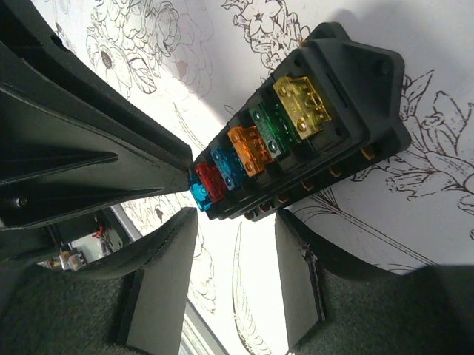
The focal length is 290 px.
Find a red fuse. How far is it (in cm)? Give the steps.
Pixel: (209, 175)
Edges: (202, 162), (221, 198)
Apparent size = √((221 − 202)² + (198 − 162)²) = 41 px
True size ≈ 1.9 cm
Depth = focal length × true size / apparent size = 290 × 1.9 / 41 = 13.4 cm
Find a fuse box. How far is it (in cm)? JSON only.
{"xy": [321, 121], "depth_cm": 8.9}
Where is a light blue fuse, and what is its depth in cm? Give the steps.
Pixel: (198, 191)
Edges: (190, 175), (207, 209)
Apparent size = √((207 − 190)² + (209 − 175)²) = 38 px
True size ≈ 1.9 cm
Depth = focal length × true size / apparent size = 290 × 1.9 / 38 = 14.5 cm
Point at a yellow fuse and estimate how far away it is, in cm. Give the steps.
Pixel: (304, 105)
Edges: (288, 77), (318, 131)
Apparent size = √((318 − 288)² + (131 − 77)²) = 62 px
True size ≈ 1.9 cm
Depth = focal length × true size / apparent size = 290 × 1.9 / 62 = 8.9 cm
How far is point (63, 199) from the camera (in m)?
0.134
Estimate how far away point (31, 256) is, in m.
0.396
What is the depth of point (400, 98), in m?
0.096
